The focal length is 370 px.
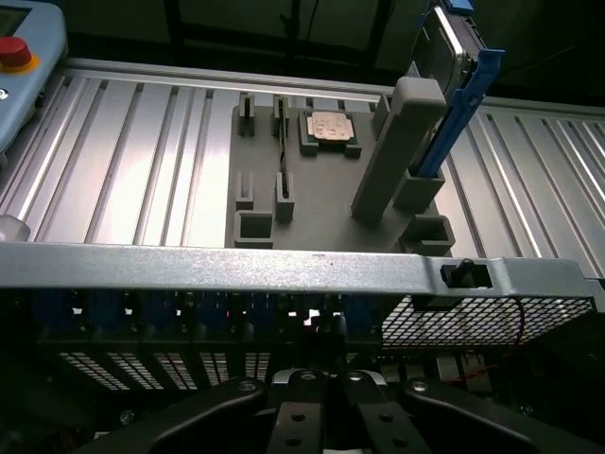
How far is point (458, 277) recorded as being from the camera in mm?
138

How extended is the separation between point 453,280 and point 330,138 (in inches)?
11.38

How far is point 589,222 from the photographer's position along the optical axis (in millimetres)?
403

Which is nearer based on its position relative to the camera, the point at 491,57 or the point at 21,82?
the point at 491,57

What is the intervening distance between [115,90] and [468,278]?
1.466 feet

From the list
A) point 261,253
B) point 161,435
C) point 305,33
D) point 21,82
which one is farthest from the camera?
point 305,33

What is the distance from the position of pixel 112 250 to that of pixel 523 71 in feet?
5.846

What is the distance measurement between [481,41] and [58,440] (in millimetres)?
357

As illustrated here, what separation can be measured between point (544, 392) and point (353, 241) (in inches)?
7.37

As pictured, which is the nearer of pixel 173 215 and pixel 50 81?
pixel 173 215

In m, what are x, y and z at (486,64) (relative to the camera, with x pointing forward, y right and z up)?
(0.258, 0.129, 0.117)

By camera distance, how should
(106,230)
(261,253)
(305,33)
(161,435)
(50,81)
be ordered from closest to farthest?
(161,435)
(261,253)
(106,230)
(50,81)
(305,33)

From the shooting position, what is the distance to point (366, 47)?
4.809 ft

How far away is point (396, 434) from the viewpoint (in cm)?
7.8

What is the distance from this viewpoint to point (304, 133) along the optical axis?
0.406 metres

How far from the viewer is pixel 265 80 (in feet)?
1.555

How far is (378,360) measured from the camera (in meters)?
0.252

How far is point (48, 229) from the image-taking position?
320 mm

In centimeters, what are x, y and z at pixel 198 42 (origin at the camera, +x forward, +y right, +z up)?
(145.4, -40.8, 74.6)

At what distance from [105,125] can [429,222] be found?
1.146 feet

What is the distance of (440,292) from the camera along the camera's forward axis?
0.447 ft

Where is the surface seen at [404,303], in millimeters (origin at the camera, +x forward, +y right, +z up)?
(181, 50, -35)

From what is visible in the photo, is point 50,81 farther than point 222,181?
Yes
